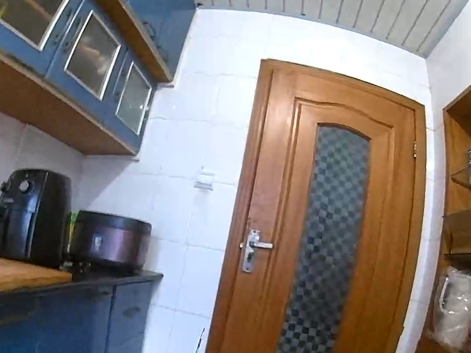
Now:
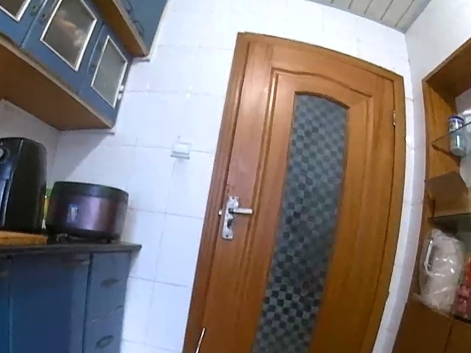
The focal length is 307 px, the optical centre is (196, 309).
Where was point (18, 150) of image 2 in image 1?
[43, 183]
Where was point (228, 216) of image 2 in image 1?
[249, 249]
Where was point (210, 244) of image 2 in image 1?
[231, 276]
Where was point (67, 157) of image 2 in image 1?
[91, 183]
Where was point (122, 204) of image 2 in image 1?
[145, 236]
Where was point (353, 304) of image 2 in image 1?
[367, 339]
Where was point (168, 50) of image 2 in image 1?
[192, 77]
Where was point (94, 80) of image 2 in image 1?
[118, 108]
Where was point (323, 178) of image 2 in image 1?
[343, 212]
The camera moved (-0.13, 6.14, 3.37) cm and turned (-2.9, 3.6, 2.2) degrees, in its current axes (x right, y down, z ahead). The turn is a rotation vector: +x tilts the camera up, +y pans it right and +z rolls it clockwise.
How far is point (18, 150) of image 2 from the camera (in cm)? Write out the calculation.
In image 1: (43, 183)
Lens distortion: too large to triangulate
Estimated depth: about 65.0 cm
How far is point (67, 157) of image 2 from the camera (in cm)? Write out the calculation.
In image 1: (91, 183)
Lens distortion: too large to triangulate
Estimated depth: about 120.4 cm
